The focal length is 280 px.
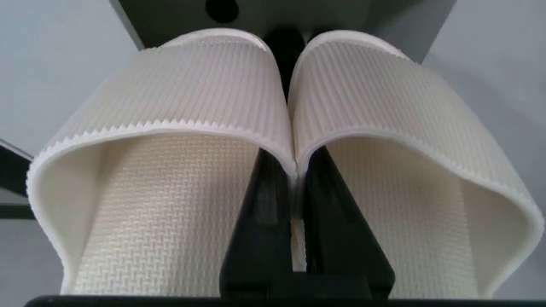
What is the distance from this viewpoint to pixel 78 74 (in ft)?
0.907

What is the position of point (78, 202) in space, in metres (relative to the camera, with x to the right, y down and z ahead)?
(-0.088, 0.024, 0.128)

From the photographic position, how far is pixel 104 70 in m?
0.270

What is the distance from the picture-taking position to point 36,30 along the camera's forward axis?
0.766 feet

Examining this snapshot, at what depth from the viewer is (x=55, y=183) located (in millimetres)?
116

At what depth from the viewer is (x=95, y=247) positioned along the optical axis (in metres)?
0.128

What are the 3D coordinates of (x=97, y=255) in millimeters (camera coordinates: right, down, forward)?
(-77, 47, 125)

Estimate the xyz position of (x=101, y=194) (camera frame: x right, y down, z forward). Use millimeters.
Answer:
(-80, 20, 134)

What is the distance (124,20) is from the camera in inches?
9.23

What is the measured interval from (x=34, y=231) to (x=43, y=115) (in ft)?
2.335

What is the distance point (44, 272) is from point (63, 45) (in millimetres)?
822

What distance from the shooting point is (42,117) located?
0.338 metres

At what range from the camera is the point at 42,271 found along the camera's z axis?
785mm

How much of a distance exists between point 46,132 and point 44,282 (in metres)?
0.647

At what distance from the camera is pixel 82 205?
13.1 cm

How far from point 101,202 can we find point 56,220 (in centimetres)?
1.9

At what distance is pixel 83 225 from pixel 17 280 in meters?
0.949
